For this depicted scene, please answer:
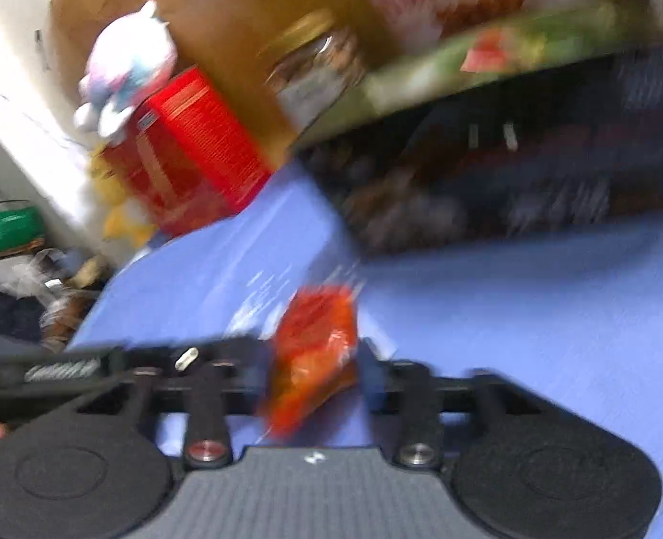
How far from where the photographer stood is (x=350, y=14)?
0.310m

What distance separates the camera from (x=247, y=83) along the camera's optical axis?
419 mm

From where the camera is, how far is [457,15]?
0.220 m

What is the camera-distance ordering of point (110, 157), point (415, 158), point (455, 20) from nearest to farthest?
point (415, 158) < point (455, 20) < point (110, 157)

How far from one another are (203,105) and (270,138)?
0.109 metres

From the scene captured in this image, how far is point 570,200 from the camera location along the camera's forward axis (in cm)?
12.6

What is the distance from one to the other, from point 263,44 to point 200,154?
0.522ft

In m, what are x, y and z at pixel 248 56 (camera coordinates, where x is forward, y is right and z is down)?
(0.388, -0.104, -0.271)

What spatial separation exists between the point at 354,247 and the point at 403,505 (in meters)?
0.195

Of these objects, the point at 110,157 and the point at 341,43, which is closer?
the point at 341,43

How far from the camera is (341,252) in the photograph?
0.238m

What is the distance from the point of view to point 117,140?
0.401 metres

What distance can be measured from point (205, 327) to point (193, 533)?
0.798 ft

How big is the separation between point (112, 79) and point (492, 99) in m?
0.400

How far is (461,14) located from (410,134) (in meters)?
0.180

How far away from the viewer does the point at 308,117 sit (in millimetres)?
333

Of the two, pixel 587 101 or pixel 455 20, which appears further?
pixel 455 20

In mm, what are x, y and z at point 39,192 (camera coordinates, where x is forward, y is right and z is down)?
(604, -672, -177)

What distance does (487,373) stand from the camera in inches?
3.46

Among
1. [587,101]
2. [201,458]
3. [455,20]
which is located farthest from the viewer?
[455,20]

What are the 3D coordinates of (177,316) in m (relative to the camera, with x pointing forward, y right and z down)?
(0.313, -0.145, 0.044)

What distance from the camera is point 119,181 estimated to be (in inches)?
19.16
